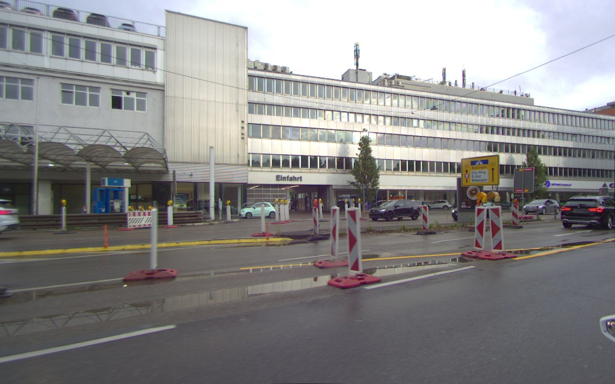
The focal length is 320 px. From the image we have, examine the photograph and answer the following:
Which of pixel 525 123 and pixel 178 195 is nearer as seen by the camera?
pixel 178 195

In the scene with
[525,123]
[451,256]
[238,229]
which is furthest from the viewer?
[525,123]

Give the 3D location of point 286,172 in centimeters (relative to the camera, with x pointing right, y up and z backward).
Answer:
(-288, 258, -3954)

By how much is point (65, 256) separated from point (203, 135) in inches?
947

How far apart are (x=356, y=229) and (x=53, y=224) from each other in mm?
19557

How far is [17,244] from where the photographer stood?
403 inches

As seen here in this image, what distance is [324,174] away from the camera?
136 ft

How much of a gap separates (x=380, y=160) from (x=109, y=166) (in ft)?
114

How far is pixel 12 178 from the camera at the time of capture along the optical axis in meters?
27.6

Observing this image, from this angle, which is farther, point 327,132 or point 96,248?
point 327,132

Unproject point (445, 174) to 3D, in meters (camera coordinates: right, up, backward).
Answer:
(20.52, 2.81, -47.68)

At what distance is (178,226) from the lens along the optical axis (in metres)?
17.2

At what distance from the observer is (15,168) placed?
25.5 m

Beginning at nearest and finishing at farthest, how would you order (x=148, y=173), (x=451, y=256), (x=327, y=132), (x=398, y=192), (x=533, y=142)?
(x=451, y=256) → (x=148, y=173) → (x=327, y=132) → (x=398, y=192) → (x=533, y=142)

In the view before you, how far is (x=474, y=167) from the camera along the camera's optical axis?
16907mm

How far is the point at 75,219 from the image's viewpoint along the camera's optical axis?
1827 cm

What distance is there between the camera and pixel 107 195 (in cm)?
2272

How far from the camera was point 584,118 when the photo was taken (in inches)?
2535

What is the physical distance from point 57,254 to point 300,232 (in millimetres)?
7495

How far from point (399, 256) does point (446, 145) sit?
45395 millimetres

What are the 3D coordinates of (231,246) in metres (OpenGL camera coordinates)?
(-2.72, -1.74, -10.92)

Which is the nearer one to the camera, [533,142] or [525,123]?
[533,142]

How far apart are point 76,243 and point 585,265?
13889 mm
